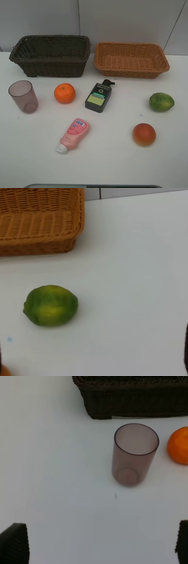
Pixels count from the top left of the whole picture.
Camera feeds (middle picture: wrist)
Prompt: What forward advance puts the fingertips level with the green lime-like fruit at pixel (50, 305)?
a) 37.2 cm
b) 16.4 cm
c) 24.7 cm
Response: c) 24.7 cm

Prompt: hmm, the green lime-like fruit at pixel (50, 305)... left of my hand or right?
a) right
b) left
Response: b) left

